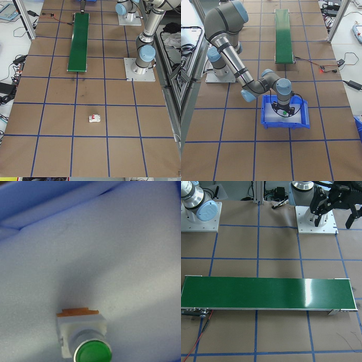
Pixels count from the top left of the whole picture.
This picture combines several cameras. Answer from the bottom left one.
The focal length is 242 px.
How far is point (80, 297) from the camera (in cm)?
24.9
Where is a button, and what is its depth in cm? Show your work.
Position in the image: (85, 344)
Endpoints: (74, 357), (111, 357)
Size in pixels = 111 - 74 = 37 px
Physical size ≈ 2.9 cm
Depth = focal length * physical size / size in pixels = 242 * 2.9 / 37 = 19.0 cm
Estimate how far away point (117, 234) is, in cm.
23.8
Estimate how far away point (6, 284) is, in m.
0.239
